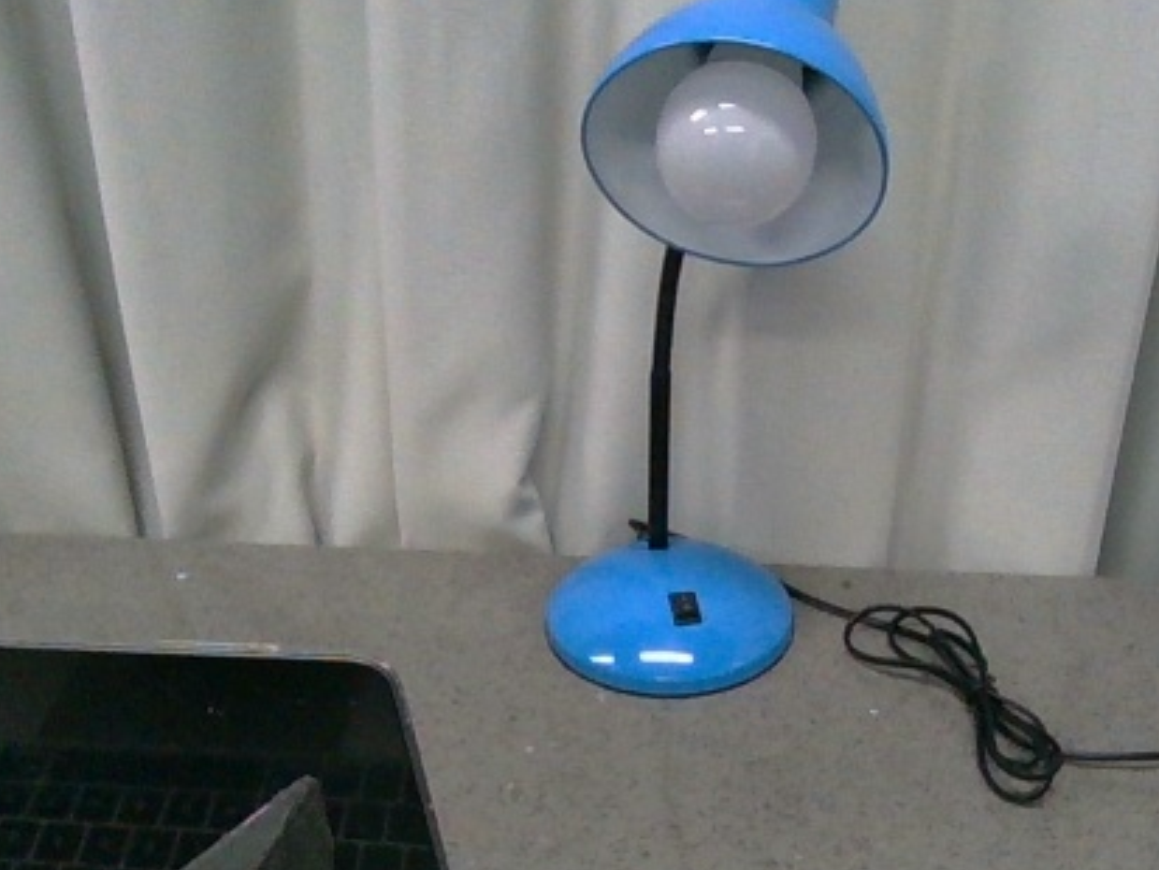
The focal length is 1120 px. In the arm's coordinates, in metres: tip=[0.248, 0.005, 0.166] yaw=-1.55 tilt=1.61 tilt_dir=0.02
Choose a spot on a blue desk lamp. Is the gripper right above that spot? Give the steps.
Blue desk lamp: pixel (733, 130)
Spot straight below the gripper: below the picture
Offset right in the picture ~ 0.011 m
Offset up in the picture ~ 0.343 m
Picture right, in the arm's axes = (cos(yaw), sin(yaw)) = (cos(-1.55), sin(-1.55)) = (0.021, -1.000)
Picture up, in the arm's axes = (-sin(yaw), cos(yaw)) = (1.000, 0.021)
Move = offset right * picture right + offset up * picture up = 0.011 * (0.021, -1.000) + 0.343 * (1.000, 0.021) = (0.343, -0.004) m
Target = tip + move = (0.248, 0.005) + (0.343, -0.004) = (0.591, 0.001) m
Distance to move = sqrt(0.343**2 + (-0.004)**2) = 0.343 m
Lined up (within 0.02 m)? 0.343 >= 0.02, so no
